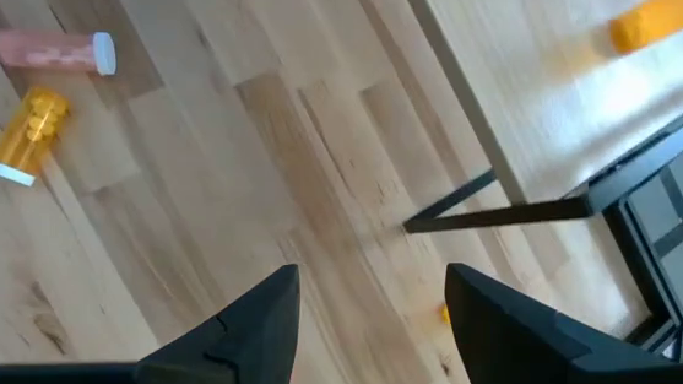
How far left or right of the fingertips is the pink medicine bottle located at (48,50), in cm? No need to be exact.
Looks like 21 cm left.
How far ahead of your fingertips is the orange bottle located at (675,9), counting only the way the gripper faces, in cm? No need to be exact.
About 15 cm, forward only.
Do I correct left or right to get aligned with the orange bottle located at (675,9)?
It's right for the orange bottle located at (675,9).
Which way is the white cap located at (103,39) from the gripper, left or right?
That's left.
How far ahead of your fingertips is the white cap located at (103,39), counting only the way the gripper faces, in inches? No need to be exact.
About 7 in along the axis.
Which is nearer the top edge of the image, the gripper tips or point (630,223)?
Point (630,223) is nearer the top of the image than the gripper tips.
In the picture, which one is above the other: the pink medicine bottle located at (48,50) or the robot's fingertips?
In the picture, the pink medicine bottle located at (48,50) is above the robot's fingertips.
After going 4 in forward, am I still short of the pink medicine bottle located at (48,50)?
Yes.
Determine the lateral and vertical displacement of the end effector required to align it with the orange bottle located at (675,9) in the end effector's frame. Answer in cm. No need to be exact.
Go 17 cm right and 8 cm up.
